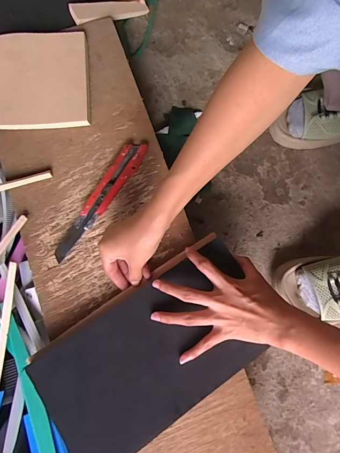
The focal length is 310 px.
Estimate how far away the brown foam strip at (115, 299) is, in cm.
41.0
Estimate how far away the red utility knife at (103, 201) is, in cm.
43.9
